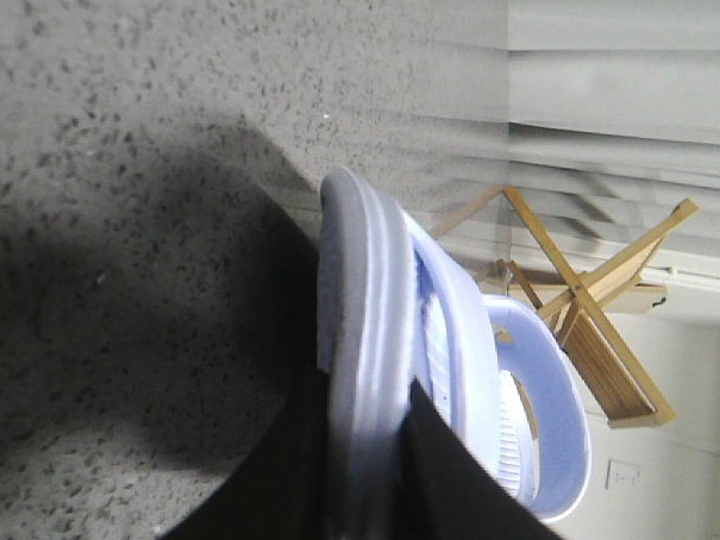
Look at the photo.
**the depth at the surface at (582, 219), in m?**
1.164

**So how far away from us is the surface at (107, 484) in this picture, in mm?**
134

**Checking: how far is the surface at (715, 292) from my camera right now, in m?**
1.388

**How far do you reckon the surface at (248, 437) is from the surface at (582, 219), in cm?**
108.9

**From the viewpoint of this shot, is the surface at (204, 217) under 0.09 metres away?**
No.

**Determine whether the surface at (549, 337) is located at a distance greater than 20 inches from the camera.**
No.

